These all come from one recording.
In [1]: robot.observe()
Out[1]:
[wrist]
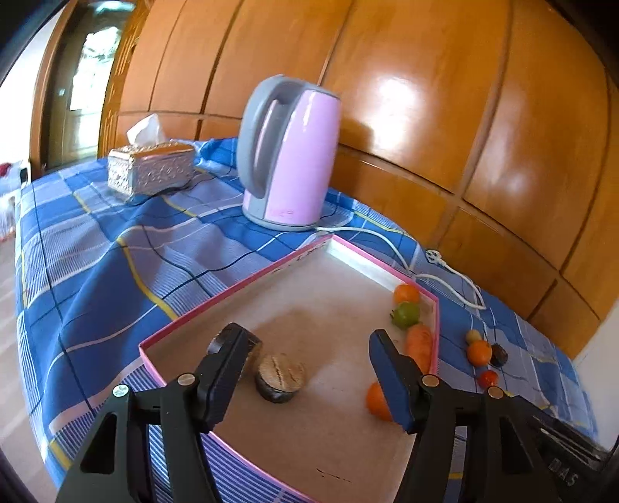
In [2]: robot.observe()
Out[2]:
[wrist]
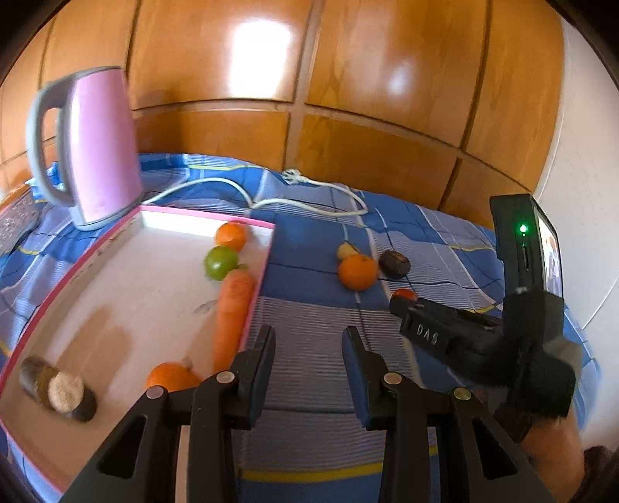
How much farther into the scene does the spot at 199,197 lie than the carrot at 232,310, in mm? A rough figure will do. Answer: 167 mm.
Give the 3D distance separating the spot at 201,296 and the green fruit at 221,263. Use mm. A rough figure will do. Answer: 35 mm.
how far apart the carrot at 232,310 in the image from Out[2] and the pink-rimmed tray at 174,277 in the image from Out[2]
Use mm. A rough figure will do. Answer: 91 mm.
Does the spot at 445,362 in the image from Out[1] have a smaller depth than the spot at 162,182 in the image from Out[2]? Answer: Yes.
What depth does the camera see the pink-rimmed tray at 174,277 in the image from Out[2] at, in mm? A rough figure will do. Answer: 206 mm.
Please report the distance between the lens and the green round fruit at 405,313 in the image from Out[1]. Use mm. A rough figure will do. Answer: 255 mm.
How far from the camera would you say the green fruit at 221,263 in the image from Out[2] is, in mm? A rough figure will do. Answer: 201 mm.
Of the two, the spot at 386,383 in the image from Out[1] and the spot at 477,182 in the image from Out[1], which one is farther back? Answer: The spot at 477,182 in the image from Out[1].
